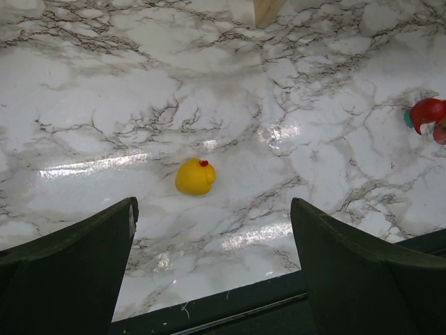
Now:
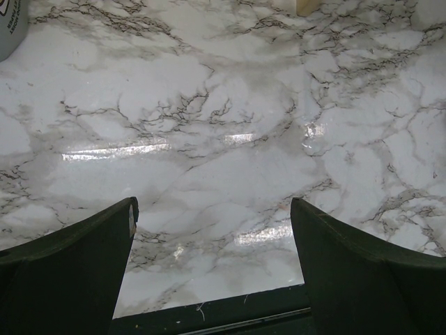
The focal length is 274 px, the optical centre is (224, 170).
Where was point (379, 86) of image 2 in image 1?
[336, 88]
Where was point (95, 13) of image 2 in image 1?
[65, 35]
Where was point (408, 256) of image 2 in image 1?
on the gripper
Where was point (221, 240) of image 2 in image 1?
[200, 241]
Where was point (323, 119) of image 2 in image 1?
[287, 121]
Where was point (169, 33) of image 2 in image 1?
[137, 50]
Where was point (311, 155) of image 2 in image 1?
[279, 156]
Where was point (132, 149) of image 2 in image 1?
[109, 160]
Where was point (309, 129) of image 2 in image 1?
[275, 131]
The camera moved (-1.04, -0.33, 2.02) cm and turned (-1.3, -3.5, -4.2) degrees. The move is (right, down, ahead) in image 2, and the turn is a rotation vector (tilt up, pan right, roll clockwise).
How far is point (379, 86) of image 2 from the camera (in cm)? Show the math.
Match in image 1: (336, 88)
Lens distortion: small
Corrected for the turn = (336, 88) rotated by (1.3, 3.5, 4.2) degrees = (363, 88)
Shift in x = 363 − 379 = -16 px
Pixels from centre = 363 − 224 = 139 px
Depth = (focal length × move right − pixels from centre × move ahead) ÷ shift = (274 × (-1.04) − 139 × 2.02) ÷ (-16) = (-284.96 − 280.78) ÷ (-16) = -565.74 ÷ (-16) = 35.4 cm
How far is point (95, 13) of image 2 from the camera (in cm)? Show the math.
Match in image 1: (65, 35)
Lens distortion: small
Corrected for the turn = (65, 35) rotated by (1.3, 3.5, 4.2) degrees = (95, 21)
Shift in y = 21 − 13 = 8 px, too small to triangulate
Depth ≈ 27.9 cm
